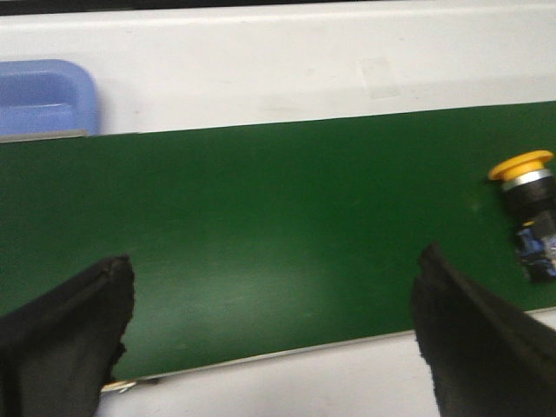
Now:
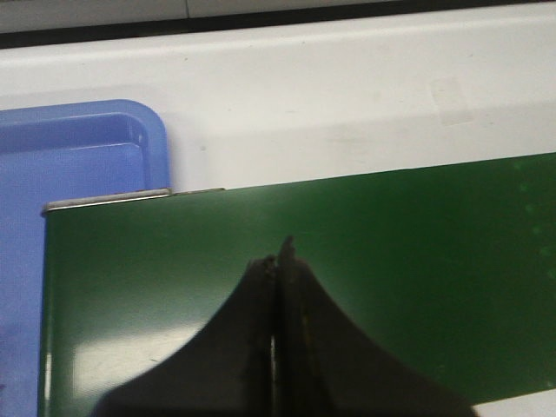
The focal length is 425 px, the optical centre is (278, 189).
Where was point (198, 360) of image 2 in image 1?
on the gripper
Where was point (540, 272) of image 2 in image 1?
[441, 215]
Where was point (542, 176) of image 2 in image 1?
[448, 131]
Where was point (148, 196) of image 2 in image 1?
[60, 136]
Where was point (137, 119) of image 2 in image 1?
[68, 77]
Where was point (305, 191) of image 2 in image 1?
[219, 136]
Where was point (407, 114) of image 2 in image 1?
[338, 88]
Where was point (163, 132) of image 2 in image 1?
[92, 89]
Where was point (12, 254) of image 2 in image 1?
out of view
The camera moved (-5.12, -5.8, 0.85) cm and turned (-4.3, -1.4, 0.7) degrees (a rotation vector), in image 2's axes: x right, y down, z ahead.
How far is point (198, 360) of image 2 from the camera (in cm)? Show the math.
Same point in image 1: it moves with the camera, so can't triangulate
Depth: about 6.9 cm
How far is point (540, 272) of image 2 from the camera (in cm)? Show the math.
Same point in image 1: (441, 215)
Lens distortion: small
With the camera's turn undone = (441, 215) rotated by (4.3, 1.4, -0.7) degrees = (453, 181)
Shift in y = 181 - 272 = -91 px
Pixels from centre = 181 - 189 = -8 px
Depth = (focal length * move down - pixels from centre * move ahead) / shift = (425 * (-5.8) - (-8) * 0.85) / (-91) = (-2465 - (-6.8)) / (-91) = -2458.2 / (-91) = 27.0 cm
